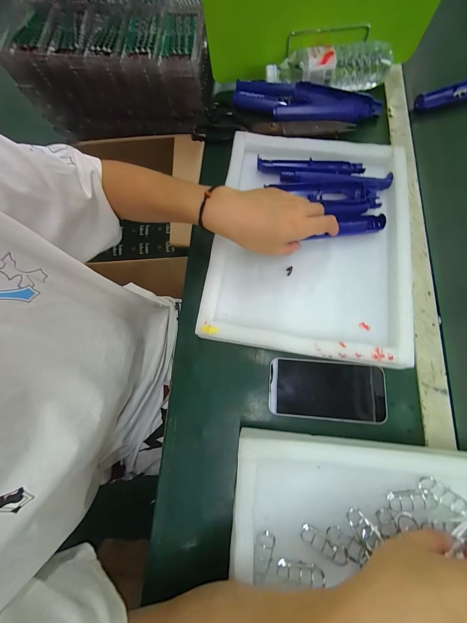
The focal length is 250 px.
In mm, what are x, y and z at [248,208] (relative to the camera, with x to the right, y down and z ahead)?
(19, -123, 283)

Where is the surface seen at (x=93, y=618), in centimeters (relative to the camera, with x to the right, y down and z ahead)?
(-12.5, 27.7, 25.1)

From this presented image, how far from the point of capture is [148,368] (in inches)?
20.28

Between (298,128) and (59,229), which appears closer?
(59,229)

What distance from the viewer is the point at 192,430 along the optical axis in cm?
35.4

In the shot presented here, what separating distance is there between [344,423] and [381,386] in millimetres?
74

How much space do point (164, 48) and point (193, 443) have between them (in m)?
0.97

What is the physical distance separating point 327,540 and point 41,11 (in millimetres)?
1416

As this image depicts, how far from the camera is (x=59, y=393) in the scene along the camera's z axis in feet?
0.94

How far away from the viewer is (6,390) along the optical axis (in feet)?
0.78

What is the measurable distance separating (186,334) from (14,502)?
0.763 ft

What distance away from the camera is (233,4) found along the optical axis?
0.33 m

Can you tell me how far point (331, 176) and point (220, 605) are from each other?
531 mm

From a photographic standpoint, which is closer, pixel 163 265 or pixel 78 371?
pixel 78 371

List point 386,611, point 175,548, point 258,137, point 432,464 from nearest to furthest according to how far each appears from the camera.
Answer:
point 386,611, point 432,464, point 175,548, point 258,137

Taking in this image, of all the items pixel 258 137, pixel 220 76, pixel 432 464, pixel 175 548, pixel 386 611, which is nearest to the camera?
pixel 386 611

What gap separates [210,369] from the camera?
0.37 m

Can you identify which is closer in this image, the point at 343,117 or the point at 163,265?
the point at 343,117

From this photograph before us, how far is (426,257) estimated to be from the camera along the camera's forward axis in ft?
1.25

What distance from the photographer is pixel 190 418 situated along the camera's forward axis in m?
0.36

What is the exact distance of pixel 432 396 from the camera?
0.34m

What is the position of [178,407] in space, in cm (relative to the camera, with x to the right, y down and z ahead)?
(-7.5, 13.1, 35.9)

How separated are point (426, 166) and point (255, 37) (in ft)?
1.60
